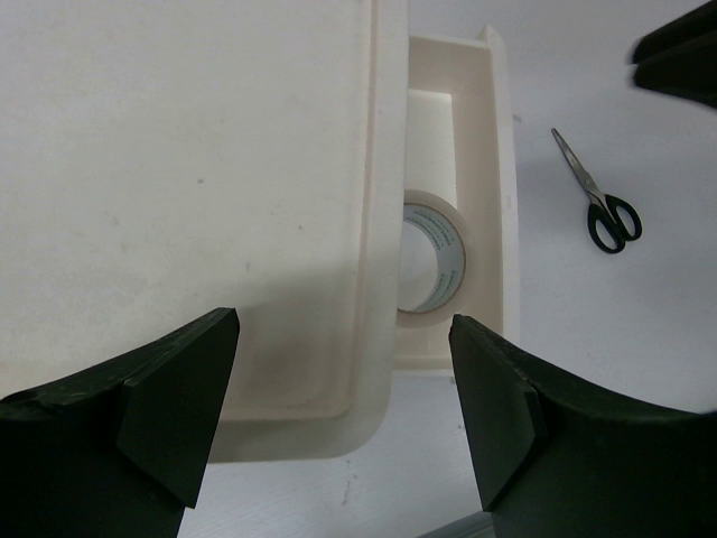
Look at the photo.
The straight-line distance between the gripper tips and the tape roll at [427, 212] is 0.191 m.
